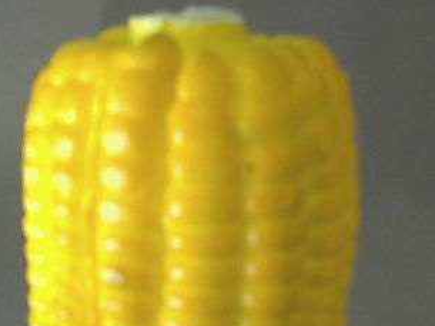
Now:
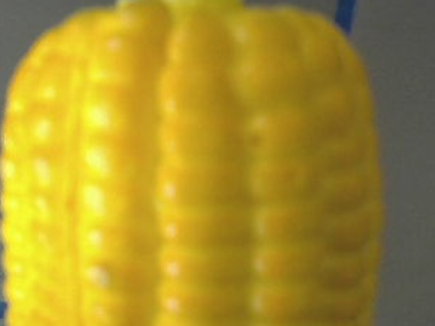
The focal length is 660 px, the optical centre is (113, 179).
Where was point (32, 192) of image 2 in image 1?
moved
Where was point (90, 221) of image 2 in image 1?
moved
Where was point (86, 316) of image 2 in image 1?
moved
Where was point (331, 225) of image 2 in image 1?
moved
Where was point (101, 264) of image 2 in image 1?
moved
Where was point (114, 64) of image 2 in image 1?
moved
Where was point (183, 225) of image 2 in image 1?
moved
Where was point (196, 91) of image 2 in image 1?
moved
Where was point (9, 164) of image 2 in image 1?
moved
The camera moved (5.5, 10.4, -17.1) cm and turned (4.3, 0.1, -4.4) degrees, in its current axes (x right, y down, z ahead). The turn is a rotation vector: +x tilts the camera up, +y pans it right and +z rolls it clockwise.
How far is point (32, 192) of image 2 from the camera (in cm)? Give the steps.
Match in image 1: it moved, so can't triangulate
Depth by eye ≈ 8.4 cm
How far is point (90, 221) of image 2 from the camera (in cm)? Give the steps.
Match in image 1: it moved, so can't triangulate
Depth by eye ≈ 7.9 cm
